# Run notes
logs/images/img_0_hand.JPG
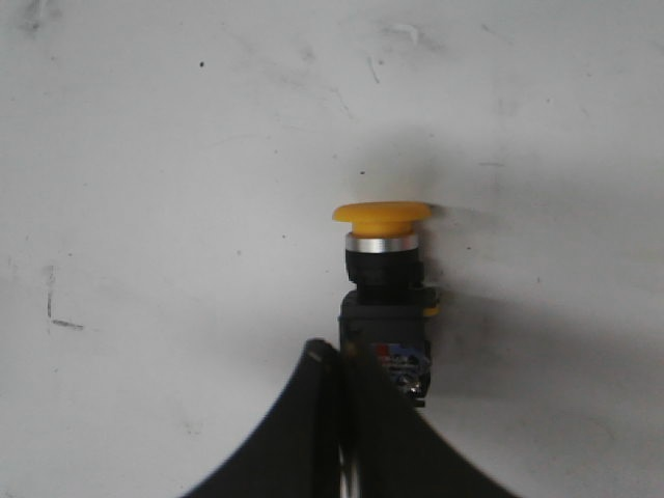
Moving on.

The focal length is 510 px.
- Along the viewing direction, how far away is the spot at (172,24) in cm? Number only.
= 23.2
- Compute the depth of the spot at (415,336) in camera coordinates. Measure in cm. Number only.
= 19.3
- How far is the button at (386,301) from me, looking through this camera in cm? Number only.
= 19.6
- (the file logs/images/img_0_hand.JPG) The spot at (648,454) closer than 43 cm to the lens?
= Yes
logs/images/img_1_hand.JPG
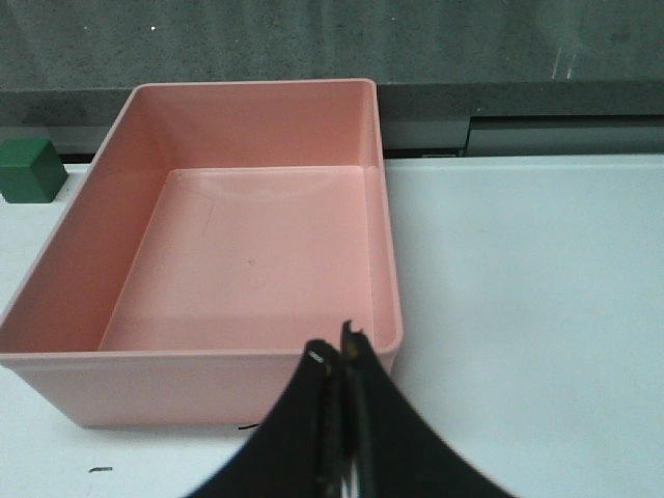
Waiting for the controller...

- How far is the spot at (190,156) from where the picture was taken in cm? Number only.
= 56.7
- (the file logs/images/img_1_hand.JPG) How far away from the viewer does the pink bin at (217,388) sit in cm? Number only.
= 31.9
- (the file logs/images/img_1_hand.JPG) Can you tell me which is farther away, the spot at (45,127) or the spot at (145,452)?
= spot at (45,127)
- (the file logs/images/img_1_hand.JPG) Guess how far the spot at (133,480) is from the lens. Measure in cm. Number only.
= 33.9
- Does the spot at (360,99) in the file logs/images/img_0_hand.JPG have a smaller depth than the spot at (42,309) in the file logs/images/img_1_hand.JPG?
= Yes
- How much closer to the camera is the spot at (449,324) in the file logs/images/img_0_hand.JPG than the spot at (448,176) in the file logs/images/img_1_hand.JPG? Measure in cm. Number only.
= 34.1
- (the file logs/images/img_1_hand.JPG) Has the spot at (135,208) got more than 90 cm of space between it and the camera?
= No
